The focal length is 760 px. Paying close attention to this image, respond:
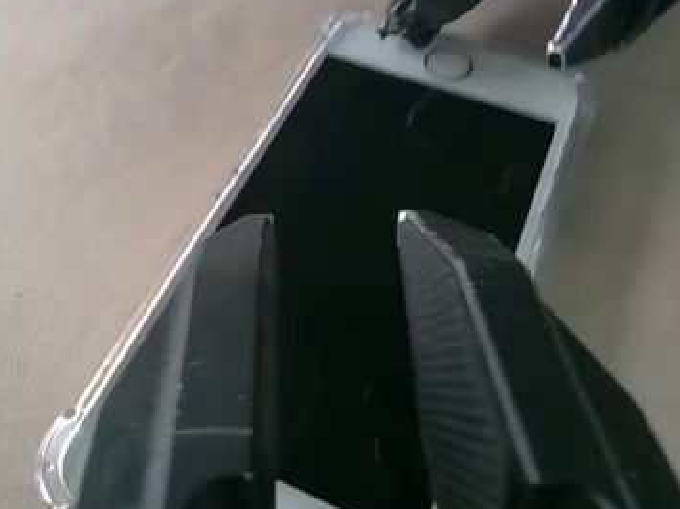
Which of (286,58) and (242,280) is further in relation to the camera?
(286,58)

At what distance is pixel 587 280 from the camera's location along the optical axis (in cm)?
14.6

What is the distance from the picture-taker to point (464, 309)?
7.4cm

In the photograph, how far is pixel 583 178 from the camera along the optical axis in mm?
161

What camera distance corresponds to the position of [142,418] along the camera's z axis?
6.2 cm

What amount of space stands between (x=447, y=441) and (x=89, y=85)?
12.7 cm

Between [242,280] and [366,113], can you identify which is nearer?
[242,280]

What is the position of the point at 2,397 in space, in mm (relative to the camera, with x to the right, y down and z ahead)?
(-56, 24, 122)

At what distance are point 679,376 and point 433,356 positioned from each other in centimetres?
7.5

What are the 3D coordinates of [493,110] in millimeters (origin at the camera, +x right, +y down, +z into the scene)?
(32, -31, 161)

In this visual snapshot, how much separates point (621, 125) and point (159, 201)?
0.333 ft

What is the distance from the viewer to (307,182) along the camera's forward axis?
0.155m

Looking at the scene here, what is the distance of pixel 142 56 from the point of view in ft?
0.560

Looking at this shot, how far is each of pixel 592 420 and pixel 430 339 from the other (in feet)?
0.064

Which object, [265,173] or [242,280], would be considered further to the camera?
[265,173]

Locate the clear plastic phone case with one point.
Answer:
(62,439)

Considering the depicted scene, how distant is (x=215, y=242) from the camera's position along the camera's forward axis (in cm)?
9.1

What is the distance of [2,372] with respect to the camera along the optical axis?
124 mm
